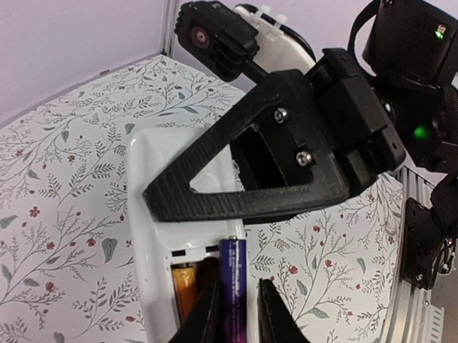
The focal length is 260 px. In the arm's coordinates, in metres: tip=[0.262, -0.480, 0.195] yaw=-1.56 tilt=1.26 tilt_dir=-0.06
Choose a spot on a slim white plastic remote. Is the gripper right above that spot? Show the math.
Slim white plastic remote: pixel (147, 177)
Going straight down, the gripper lands at: (239, 291)
Gap right in the picture ≈ -0.043 m
Gap up in the picture ≈ 0.034 m
Picture right, in the arm's axes = (cos(yaw), sin(yaw)) = (cos(-1.56), sin(-1.56)) = (0.011, -1.000)
Picture up, in the arm's axes = (-sin(yaw), cos(yaw)) = (1.000, 0.011)
Move = gap right × picture right + gap up × picture up = -0.043 × (0.011, -1.000) + 0.034 × (1.000, 0.011) = (0.034, 0.043) m
Target = tip + move = (0.262, -0.480) + (0.034, 0.043) = (0.296, -0.437) m
Length of the move = √(0.034² + 0.043²) = 0.055 m
Lined up (within 0.02 m)? 0.055 ≥ 0.02, so no
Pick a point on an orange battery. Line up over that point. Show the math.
Orange battery: pixel (184, 286)
Going straight down, the gripper lands at: (239, 291)
Gap right in the picture ≈ -0.022 m
Gap up in the picture ≈ -0.002 m
Picture right, in the arm's axes = (cos(yaw), sin(yaw)) = (cos(-1.56), sin(-1.56)) = (0.011, -1.000)
Picture up, in the arm's axes = (-sin(yaw), cos(yaw)) = (1.000, 0.011)
Move = gap right × picture right + gap up × picture up = -0.022 × (0.011, -1.000) + (-0.002) × (1.000, 0.011) = (-0.002, 0.022) m
Target = tip + move = (0.262, -0.480) + (-0.002, 0.022) = (0.260, -0.458) m
Length of the move = √((-0.002)² + 0.022²) = 0.022 m
Lined up before moving (within 0.02 m)? 0.022 ≥ 0.02, so no
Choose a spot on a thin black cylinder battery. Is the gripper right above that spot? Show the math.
Thin black cylinder battery: pixel (232, 272)
Going straight down, the gripper lands at: (239, 291)
Gap right in the picture ≈ -0.005 m
Gap up in the picture ≈ 0.004 m
Picture right, in the arm's axes = (cos(yaw), sin(yaw)) = (cos(-1.56), sin(-1.56)) = (0.011, -1.000)
Picture up, in the arm's axes = (-sin(yaw), cos(yaw)) = (1.000, 0.011)
Move = gap right × picture right + gap up × picture up = -0.005 × (0.011, -1.000) + 0.004 × (1.000, 0.011) = (0.004, 0.005) m
Target = tip + move = (0.262, -0.480) + (0.004, 0.005) = (0.266, -0.475) m
Length of the move = √(0.004² + 0.005²) = 0.006 m
Lined up (within 0.02 m)? 0.006 < 0.02, so yes
